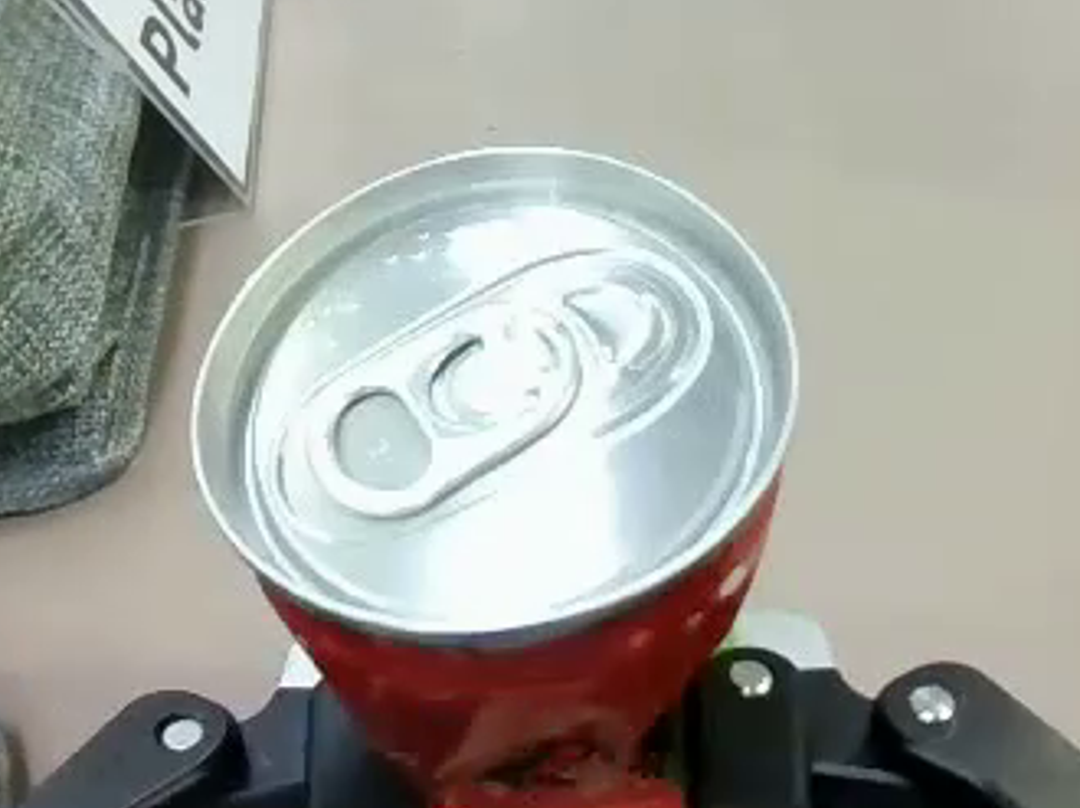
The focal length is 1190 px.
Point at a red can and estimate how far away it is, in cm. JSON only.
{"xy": [499, 394], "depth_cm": 11.3}
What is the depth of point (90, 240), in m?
0.25
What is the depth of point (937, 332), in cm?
25.0
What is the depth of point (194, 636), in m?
0.23
